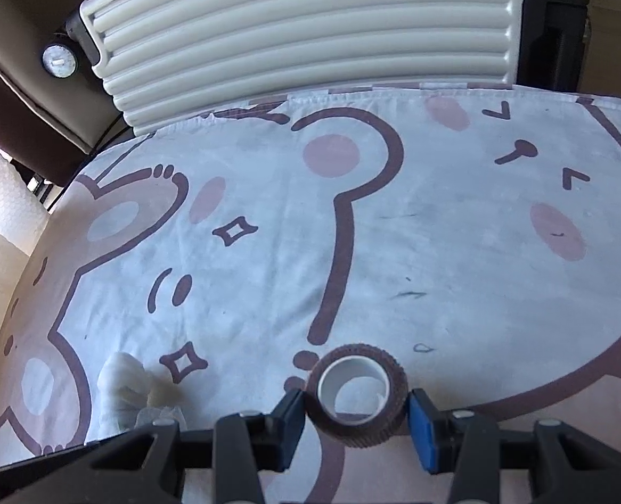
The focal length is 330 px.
As the crow flies, the gauze wad at pixel (125, 383) to the cream ribbed suitcase at pixel (309, 22) is 0.32 m.
The depth of the cream ribbed suitcase at pixel (309, 22) is 0.26 m.
The distance from the surface at (296, 19) to the surface at (299, 248) is 0.21 m.
The image puts the gauze wad at pixel (125, 383) at a depth of 0.18 m.
The image puts the surface at (480, 230) at a depth of 0.20 m.
In camera coordinates, the surface at (296, 19) has a depth of 0.25 m.
The surface at (508, 46) is at a depth of 0.23 m.
From the viewpoint of this photo, the surface at (503, 15) is 0.21 m away.
